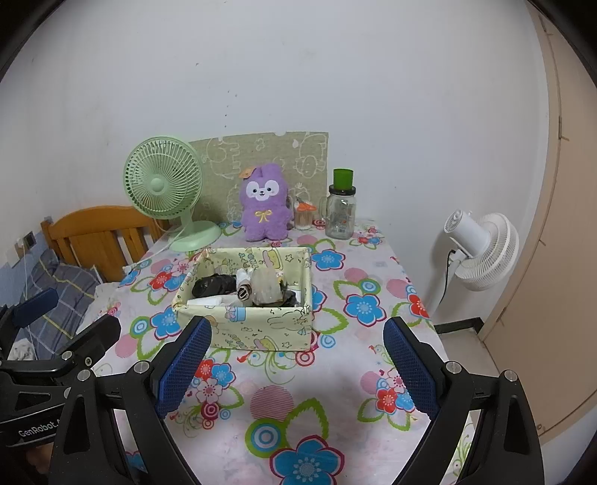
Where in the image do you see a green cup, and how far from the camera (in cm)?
[343, 180], 54.9 cm

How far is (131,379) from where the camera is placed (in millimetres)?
59

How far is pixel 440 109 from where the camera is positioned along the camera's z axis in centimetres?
52.8

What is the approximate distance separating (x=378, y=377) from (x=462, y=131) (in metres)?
0.808

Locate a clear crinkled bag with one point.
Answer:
(267,287)

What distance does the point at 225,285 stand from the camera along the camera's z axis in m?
0.345

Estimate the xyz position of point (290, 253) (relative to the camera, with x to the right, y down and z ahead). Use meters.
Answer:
(-0.011, -0.003, 0.407)

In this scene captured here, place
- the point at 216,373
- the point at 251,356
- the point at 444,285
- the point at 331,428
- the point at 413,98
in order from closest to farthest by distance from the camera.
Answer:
the point at 331,428, the point at 216,373, the point at 251,356, the point at 413,98, the point at 444,285

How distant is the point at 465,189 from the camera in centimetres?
66.7

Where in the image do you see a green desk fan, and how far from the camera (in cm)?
(164, 187), 45.4 cm

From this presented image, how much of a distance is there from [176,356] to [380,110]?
2.410ft

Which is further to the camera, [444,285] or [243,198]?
[444,285]

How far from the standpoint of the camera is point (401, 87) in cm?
50.6

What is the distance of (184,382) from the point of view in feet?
0.256

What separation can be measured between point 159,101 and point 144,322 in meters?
0.655

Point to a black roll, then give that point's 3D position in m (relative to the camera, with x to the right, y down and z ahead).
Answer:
[215, 285], at (-0.122, 0.045, 0.327)

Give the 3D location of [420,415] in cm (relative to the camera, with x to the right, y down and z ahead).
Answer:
(16.7, 21.7, 22.2)

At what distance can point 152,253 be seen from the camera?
589mm

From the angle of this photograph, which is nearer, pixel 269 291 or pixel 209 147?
pixel 269 291

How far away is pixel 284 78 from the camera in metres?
0.510

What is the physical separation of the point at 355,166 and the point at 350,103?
0.658 ft

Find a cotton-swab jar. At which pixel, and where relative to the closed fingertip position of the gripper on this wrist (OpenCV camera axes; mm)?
(303, 215), offset (18, -153, 526)

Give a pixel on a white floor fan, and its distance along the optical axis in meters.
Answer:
(481, 250), 0.566 meters
